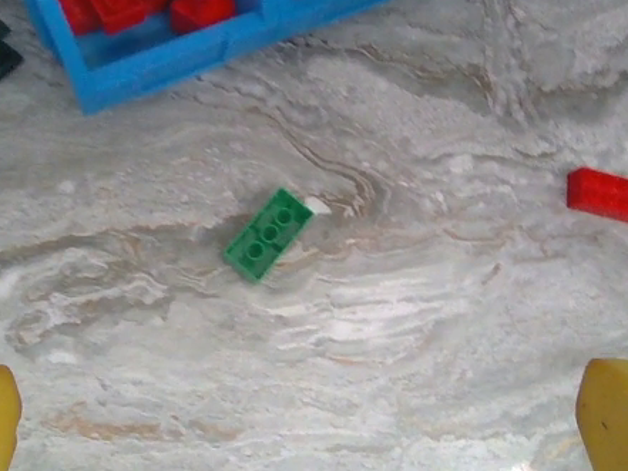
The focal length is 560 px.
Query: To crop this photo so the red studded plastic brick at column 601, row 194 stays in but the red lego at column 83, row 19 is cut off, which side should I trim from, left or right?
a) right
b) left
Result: b
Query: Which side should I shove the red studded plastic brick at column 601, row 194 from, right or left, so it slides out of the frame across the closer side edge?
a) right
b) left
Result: b
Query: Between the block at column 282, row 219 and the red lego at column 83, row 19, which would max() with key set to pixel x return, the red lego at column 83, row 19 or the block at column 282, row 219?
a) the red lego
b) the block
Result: b
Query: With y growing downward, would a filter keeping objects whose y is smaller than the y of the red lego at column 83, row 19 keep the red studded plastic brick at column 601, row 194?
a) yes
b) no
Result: b
